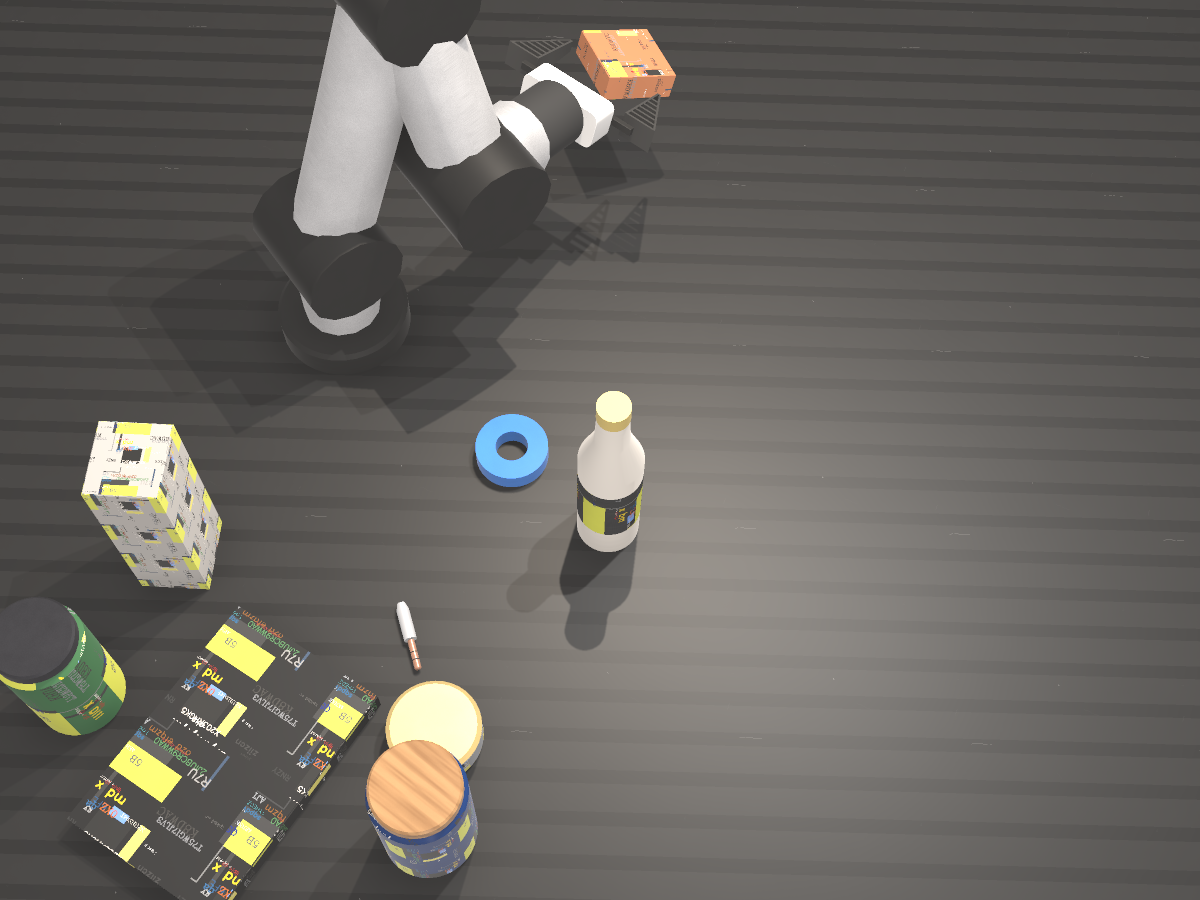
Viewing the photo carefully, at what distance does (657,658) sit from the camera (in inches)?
53.49

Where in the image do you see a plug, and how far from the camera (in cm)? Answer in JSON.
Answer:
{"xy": [408, 632], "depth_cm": 135.4}

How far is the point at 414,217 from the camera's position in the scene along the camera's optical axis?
5.209 feet

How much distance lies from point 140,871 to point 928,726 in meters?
0.70

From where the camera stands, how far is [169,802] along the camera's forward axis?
1265 mm

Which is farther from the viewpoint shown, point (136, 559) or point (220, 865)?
point (136, 559)

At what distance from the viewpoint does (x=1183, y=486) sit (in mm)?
1452

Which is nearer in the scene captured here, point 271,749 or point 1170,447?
point 271,749

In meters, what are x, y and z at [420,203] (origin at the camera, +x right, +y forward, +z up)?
(-0.195, 1.597, 0.268)

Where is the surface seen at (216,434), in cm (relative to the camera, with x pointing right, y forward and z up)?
(-38.2, 146.0, 1.5)

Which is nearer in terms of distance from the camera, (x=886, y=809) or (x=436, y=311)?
(x=886, y=809)

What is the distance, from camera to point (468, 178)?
1266mm

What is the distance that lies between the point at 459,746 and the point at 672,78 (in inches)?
27.22

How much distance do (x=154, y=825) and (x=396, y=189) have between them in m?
0.72

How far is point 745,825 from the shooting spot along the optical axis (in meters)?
1.29

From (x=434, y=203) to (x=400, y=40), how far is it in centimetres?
17.2

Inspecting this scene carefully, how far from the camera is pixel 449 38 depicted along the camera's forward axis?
1.20m

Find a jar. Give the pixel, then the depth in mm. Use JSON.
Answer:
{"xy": [422, 808], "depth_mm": 1140}

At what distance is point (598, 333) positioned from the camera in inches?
59.95
